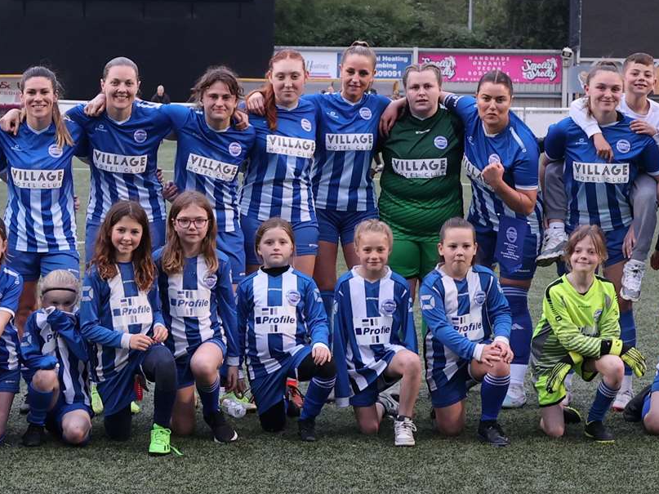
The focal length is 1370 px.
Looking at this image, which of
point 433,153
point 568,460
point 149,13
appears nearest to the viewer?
point 568,460

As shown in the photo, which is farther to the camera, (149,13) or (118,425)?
(149,13)

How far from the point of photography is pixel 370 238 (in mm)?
5136

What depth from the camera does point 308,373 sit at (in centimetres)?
510

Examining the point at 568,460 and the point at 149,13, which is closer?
the point at 568,460

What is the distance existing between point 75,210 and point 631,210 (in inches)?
91.2

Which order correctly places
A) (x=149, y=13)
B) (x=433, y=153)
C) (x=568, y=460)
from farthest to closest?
(x=149, y=13) → (x=433, y=153) → (x=568, y=460)

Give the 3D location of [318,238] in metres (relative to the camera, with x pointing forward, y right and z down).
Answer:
(5.87, -0.05, -0.03)

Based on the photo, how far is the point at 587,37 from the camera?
29077 millimetres

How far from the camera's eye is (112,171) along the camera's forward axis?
5647 mm

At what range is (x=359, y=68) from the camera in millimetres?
5695

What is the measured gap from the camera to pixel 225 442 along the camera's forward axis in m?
5.06

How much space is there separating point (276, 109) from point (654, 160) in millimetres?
1545

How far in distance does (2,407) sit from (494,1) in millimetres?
54002

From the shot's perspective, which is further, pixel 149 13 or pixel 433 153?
pixel 149 13

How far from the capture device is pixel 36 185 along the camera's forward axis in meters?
5.49

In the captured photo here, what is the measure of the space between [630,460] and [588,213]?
4.15 ft

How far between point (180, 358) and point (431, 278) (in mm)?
987

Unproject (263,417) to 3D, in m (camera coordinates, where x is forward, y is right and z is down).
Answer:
(5.24, -0.25, 0.65)

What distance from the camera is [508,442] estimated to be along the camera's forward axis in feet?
17.0

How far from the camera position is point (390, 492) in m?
4.41

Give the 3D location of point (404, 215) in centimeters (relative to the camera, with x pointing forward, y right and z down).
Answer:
(585, 31, -13)

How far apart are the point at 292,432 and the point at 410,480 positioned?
81 cm
